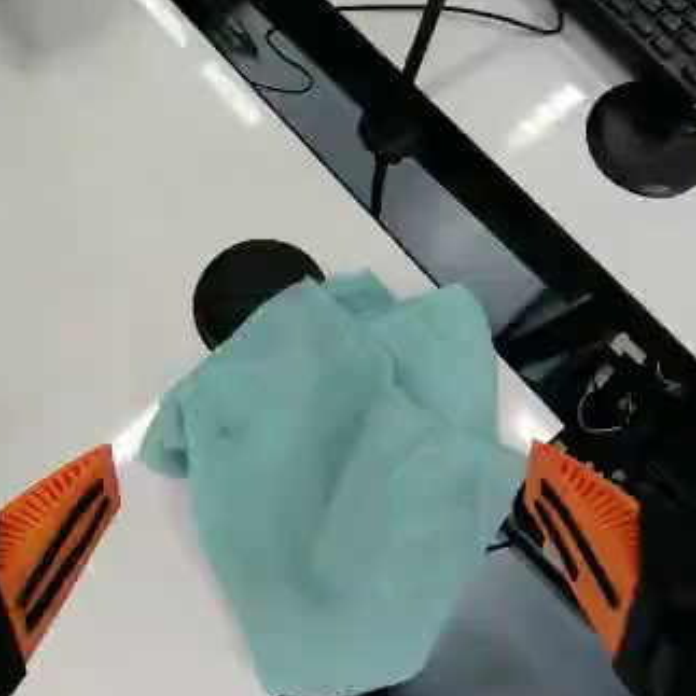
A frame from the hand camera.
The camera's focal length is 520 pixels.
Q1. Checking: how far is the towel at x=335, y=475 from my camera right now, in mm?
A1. Looking through the camera, the towel at x=335, y=475 is about 276 mm away.

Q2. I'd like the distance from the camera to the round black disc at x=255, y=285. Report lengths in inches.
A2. The camera is separated from the round black disc at x=255, y=285 by 13.2 in.

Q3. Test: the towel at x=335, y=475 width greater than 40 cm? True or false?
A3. False.

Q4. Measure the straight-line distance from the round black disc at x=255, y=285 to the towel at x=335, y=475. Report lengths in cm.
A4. From the round black disc at x=255, y=285 to the towel at x=335, y=475 it is 13.2 cm.

